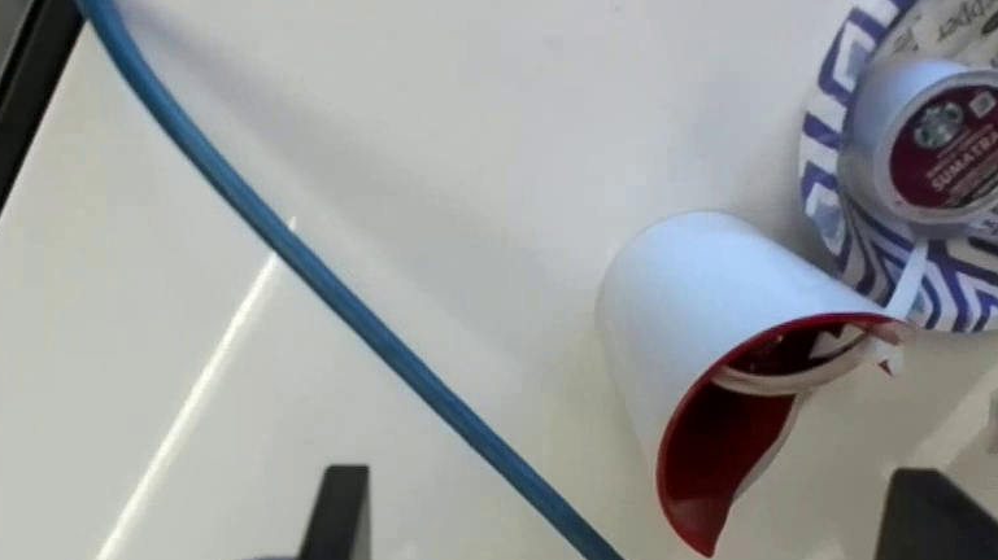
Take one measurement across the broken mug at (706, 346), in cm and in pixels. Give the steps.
Real size ≈ 8.6 cm
Opposite edges: (615, 258), (789, 428)
Size in pixels = √((789 − 615)² + (428 − 258)²) = 243 px
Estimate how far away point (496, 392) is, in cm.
38.1
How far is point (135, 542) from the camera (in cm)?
39.7
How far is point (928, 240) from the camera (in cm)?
33.2
